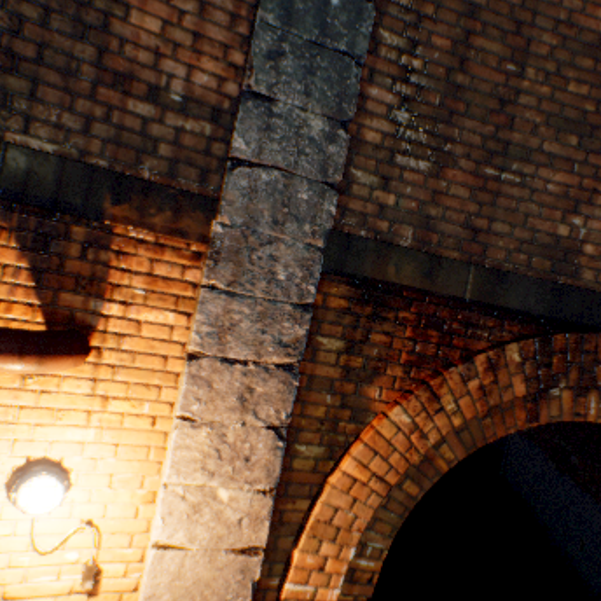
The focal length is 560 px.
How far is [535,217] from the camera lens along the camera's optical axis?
382 centimetres

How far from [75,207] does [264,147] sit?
1.05 metres

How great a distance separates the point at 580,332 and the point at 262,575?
2.74 metres

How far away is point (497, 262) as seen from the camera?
3.83 metres

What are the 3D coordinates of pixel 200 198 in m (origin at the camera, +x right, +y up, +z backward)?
(-0.54, 0.58, -3.38)

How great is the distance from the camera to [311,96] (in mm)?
3419

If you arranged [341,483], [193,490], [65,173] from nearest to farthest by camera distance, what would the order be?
[65,173], [193,490], [341,483]

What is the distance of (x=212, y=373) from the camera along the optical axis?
338 centimetres

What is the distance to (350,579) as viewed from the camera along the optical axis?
3.82 metres

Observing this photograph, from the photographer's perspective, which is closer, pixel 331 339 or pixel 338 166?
pixel 338 166

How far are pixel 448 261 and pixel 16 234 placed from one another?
2.49 metres

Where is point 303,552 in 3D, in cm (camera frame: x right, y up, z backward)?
(4, -165, -361)

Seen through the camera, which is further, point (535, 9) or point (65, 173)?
point (535, 9)

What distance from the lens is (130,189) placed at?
3.26 meters

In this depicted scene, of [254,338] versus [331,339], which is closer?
[254,338]

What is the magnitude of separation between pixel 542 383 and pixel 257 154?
2.43 m

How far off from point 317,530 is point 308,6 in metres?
3.22

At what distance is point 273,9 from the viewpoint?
131 inches

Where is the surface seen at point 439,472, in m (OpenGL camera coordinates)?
(1.02, -1.25, -3.87)

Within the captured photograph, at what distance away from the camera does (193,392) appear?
11.0ft

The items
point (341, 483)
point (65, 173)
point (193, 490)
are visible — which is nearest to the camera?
point (65, 173)

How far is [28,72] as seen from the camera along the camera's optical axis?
3.14 meters

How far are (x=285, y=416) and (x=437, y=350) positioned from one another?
1.16m
